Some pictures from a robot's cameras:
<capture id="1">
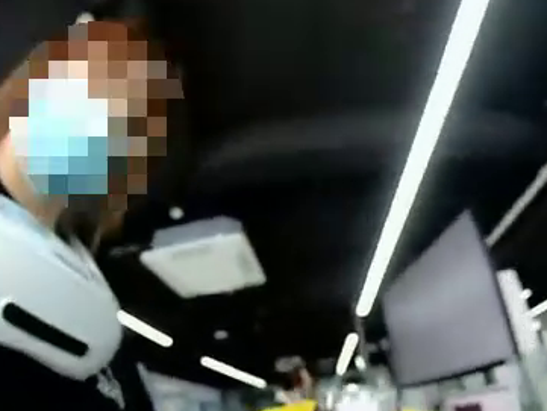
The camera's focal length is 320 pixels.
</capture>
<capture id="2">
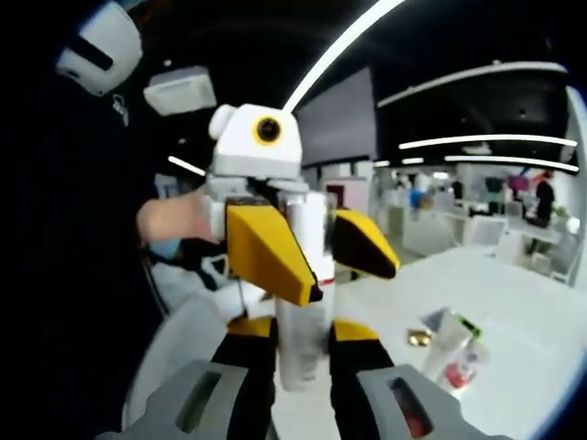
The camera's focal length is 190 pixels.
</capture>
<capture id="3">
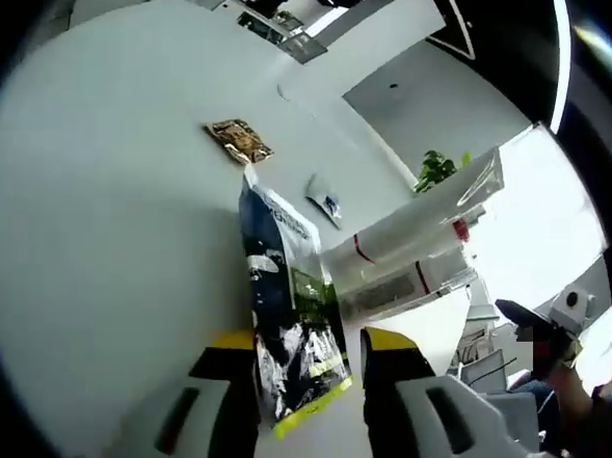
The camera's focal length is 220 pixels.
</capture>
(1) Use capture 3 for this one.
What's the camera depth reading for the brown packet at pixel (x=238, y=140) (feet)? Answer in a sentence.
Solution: It's roughly 0.7 feet from the lens.
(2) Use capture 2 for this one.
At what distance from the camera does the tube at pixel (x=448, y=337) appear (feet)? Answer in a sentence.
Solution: I'd estimate 0.6 feet.
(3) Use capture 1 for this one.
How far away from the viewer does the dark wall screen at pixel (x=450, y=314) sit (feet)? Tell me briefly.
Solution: Estimated at 2.2 feet.
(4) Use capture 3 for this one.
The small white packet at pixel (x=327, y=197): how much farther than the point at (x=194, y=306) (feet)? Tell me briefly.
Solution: Approximately 0.5 feet.
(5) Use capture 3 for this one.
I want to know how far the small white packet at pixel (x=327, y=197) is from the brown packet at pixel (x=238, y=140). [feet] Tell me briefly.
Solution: Around 0.4 feet, point to point.
